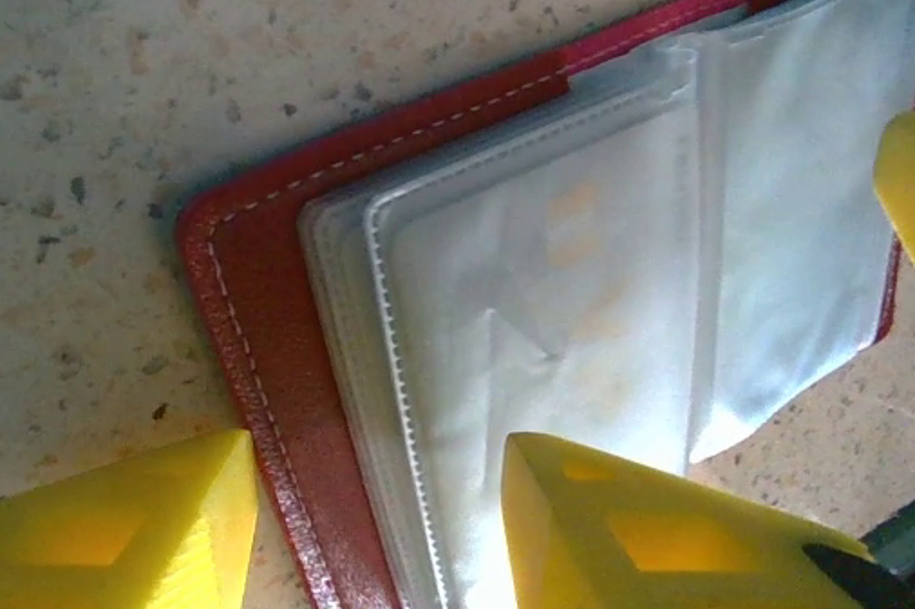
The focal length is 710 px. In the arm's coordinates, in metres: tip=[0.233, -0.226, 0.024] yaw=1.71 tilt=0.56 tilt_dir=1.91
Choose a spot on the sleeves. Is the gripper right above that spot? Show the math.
Sleeves: at (550, 300)
Where the gripper would land: (357, 443)
Error right in the image ~ 0.030 m
Error up in the image ~ 0.016 m
Image right, in the arm's axes = (cos(yaw), sin(yaw)) = (cos(1.71), sin(1.71)) = (-0.139, 0.990)
Image up, in the arm's axes = (-sin(yaw), cos(yaw)) = (-0.990, -0.139)
Move = error right * image right + error up * image up = 0.030 * (-0.139, 0.990) + 0.016 * (-0.990, -0.139) = (-0.020, 0.027) m
New position = tip + move = (0.233, -0.226) + (-0.020, 0.027) = (0.213, -0.199) m
Length of the move = sqrt((-0.020)**2 + 0.027**2) = 0.034 m
Lined up (within 0.02 m)? 0.034 >= 0.02, so no
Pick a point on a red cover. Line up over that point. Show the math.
Red cover: at (270, 318)
Where the gripper would land: (357, 443)
Error right in the image ~ -0.010 m
Error up in the image ~ 0.021 m
Image right, in the arm's axes = (cos(yaw), sin(yaw)) = (cos(1.71), sin(1.71)) = (-0.139, 0.990)
Image up, in the arm's axes = (-sin(yaw), cos(yaw)) = (-0.990, -0.139)
Move = error right * image right + error up * image up = -0.010 * (-0.139, 0.990) + 0.021 * (-0.990, -0.139) = (-0.019, -0.013) m
New position = tip + move = (0.233, -0.226) + (-0.019, -0.013) = (0.214, -0.239) m
Length of the move = sqrt((-0.019)**2 + (-0.013)**2) = 0.023 m
Lined up before moving (within 0.02 m)? 0.023 >= 0.02, so no
